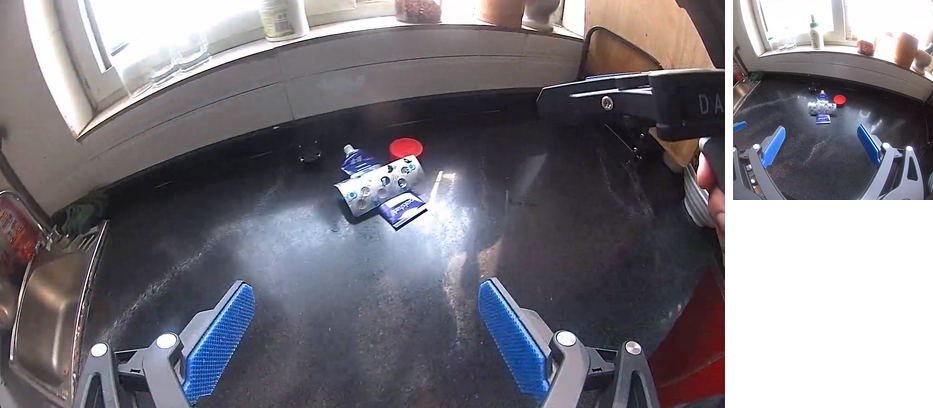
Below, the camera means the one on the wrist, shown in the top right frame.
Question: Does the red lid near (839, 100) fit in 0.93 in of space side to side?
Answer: no

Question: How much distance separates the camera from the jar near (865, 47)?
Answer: 11.4 in

